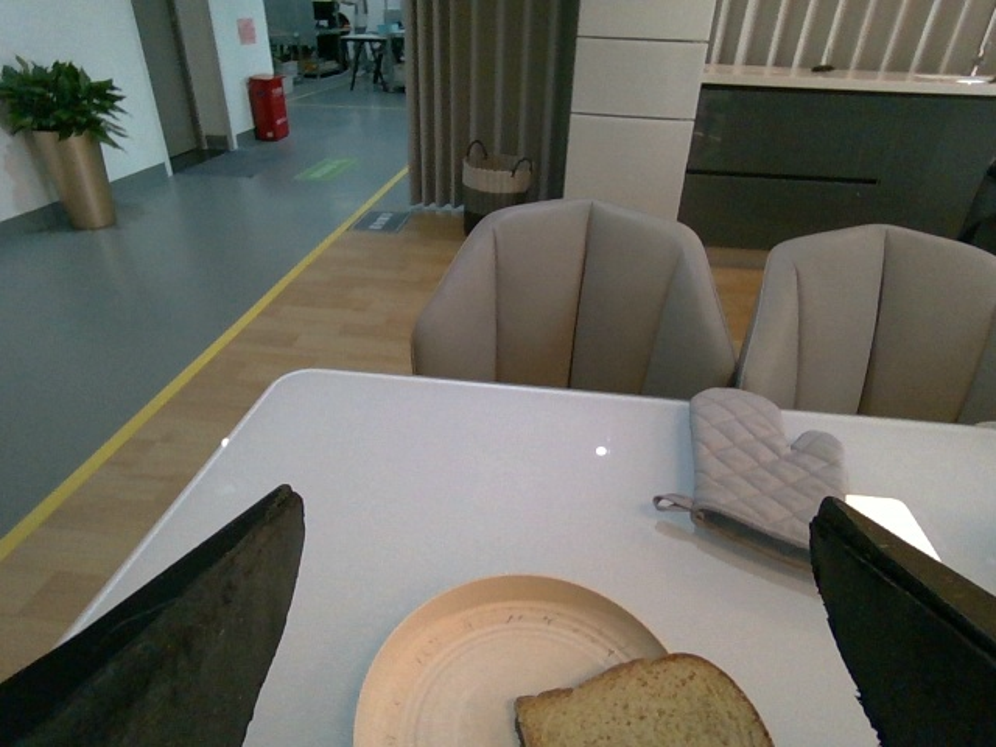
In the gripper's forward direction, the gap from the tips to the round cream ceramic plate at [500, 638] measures 9.2 in.
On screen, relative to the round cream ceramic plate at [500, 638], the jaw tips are higher.
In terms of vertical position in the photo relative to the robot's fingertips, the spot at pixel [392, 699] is further down.
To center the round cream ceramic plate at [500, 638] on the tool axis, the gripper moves 0.2 in left and 13.2 in down.
